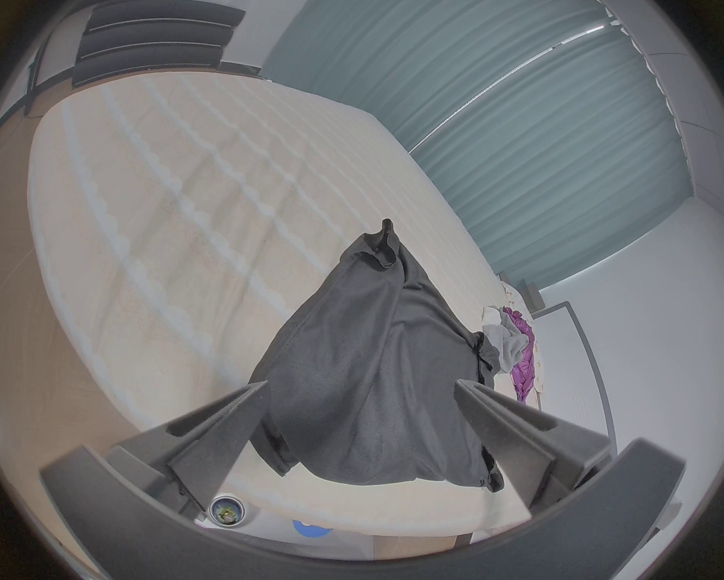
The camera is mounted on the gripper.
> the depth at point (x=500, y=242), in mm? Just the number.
1474
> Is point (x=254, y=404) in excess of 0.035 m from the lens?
yes
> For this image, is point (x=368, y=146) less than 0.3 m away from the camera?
no
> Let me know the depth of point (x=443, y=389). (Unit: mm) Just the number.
305
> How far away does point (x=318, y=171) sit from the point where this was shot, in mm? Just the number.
327
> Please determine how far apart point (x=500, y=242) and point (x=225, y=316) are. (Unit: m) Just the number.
1.89
